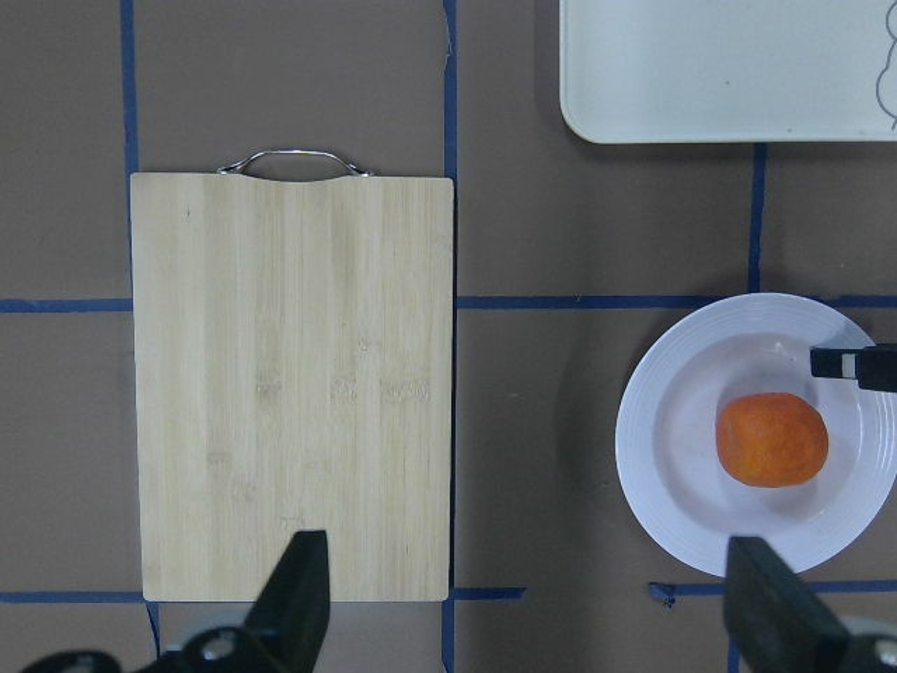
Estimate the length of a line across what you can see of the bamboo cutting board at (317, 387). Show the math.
True size ≈ 24.7 cm
Edges: (136, 387), (450, 387)
Apparent size = 450 - 136 = 314 px
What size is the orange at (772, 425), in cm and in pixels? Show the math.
True size ≈ 6.8 cm
Edges: (772, 393), (772, 485)
Apparent size = 485 - 393 = 92 px
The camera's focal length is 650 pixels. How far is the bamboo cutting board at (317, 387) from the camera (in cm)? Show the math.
Distance from the camera = focal length · true size / apparent size = 650 · 24.7 / 314 = 51.1 cm
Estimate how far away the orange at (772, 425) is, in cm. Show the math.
Distance from the camera = focal length · true size / apparent size = 650 · 6.8 / 92 = 48.0 cm
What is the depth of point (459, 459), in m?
0.530
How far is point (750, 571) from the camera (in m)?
0.133
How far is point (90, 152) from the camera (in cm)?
49.8
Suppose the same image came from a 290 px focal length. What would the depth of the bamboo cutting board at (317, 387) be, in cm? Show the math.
Distance from the camera = focal length · true size / apparent size = 290 · 24.7 / 314 = 22.8 cm
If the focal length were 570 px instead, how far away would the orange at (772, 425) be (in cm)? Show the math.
Distance from the camera = focal length · true size / apparent size = 570 · 6.8 / 92 = 42.1 cm
